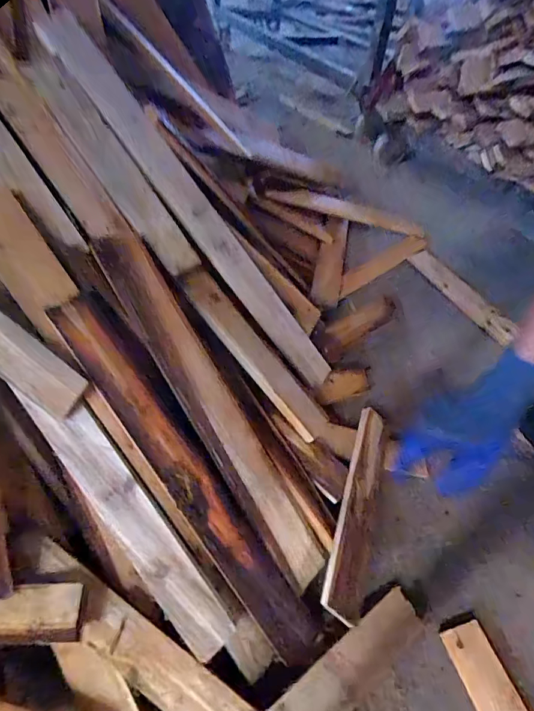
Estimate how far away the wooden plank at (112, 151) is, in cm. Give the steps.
Endpoints: (34, 54), (186, 271)
True size ≈ 36.4 cm
Apparent size = √((186 - 34)² + (271 - 54)²) = 265 px
Focal length ≈ 400 px
Depth = focal length × true size / apparent size = 400 × 36.4 / 265 = 54.9 cm
